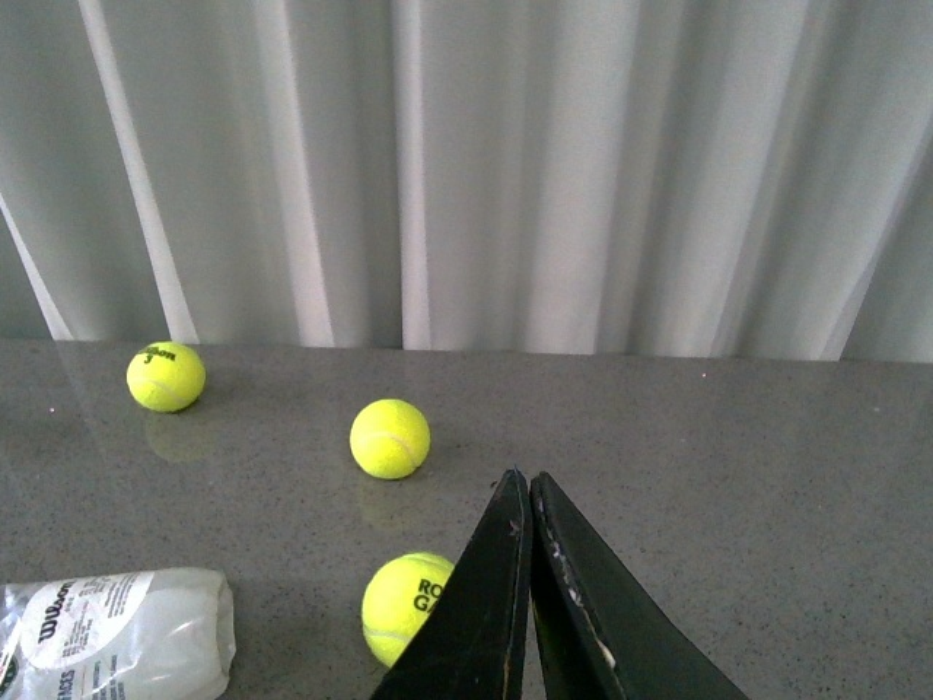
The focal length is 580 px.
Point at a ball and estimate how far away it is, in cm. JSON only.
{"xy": [403, 591], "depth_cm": 33.2}
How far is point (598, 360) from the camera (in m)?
0.69
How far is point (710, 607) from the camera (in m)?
0.40
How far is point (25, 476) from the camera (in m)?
0.49
